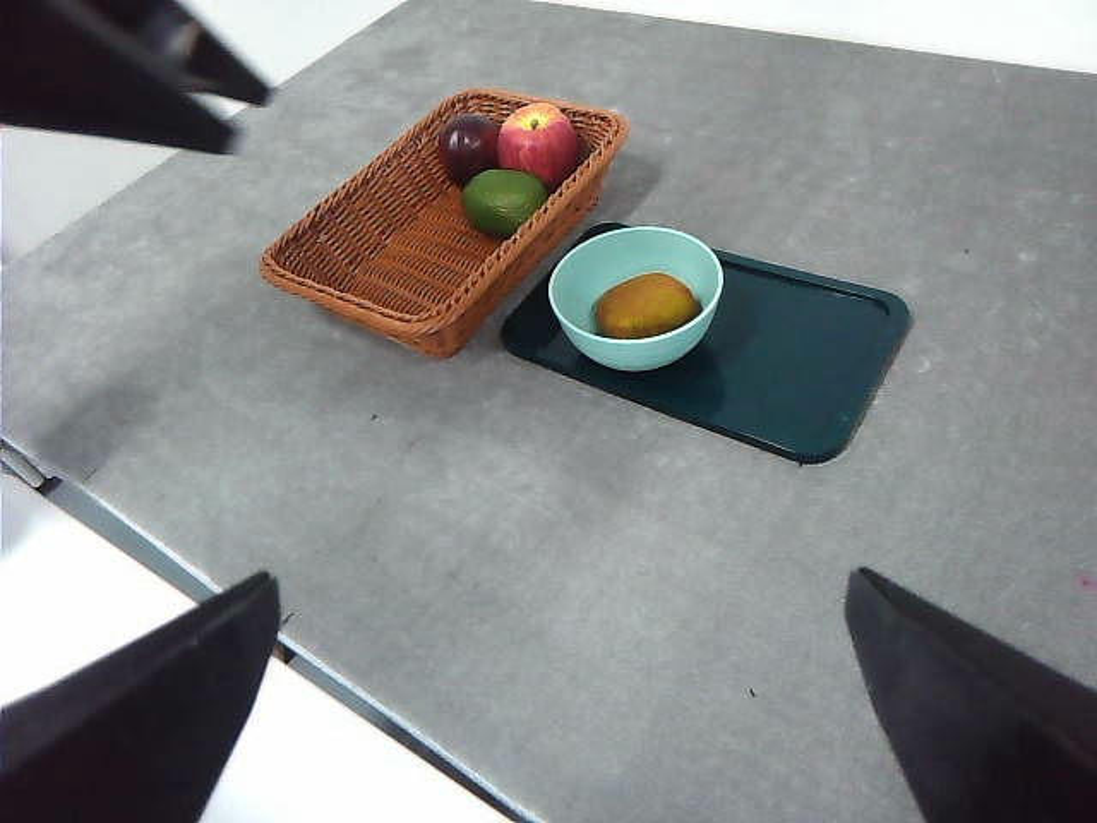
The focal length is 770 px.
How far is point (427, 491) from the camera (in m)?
0.517
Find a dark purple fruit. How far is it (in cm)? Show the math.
Position in the image: (470, 136)
Opposite edges: (439, 149), (496, 149)
Apparent size = 496 - 439 = 57 px
Physical size ~ 5.2 cm
Depth = focal length * physical size / apparent size = 770 * 5.2 / 57 = 70.2 cm
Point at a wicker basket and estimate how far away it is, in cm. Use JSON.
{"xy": [386, 252], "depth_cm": 68.1}
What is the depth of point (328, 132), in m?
0.851
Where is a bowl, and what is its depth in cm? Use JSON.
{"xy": [614, 256], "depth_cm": 57.6}
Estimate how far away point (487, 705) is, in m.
0.419
